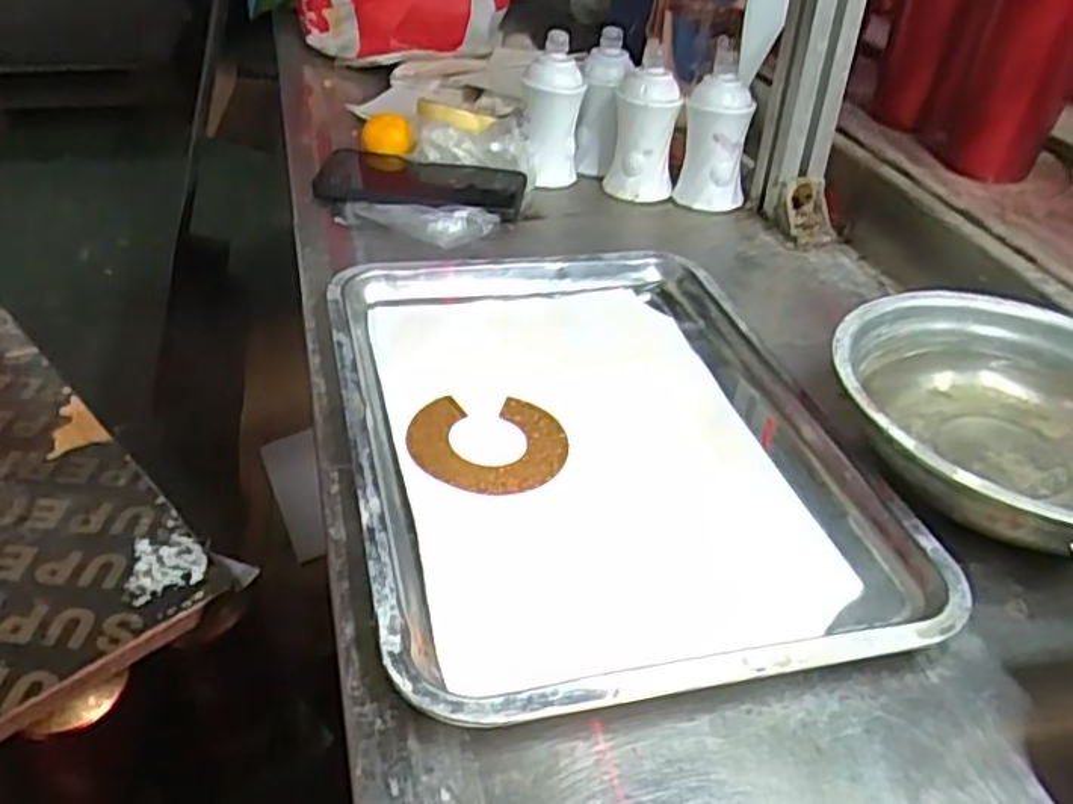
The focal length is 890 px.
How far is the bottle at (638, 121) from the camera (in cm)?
74.3
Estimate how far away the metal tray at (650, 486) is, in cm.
47.4
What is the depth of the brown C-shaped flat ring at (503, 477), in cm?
46.6
